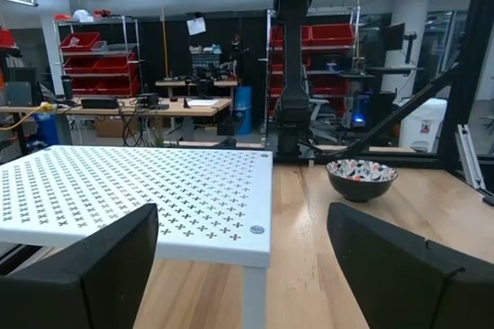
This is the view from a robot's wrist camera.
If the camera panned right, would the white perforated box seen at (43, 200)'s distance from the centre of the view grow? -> yes
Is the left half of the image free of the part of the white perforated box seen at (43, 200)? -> no
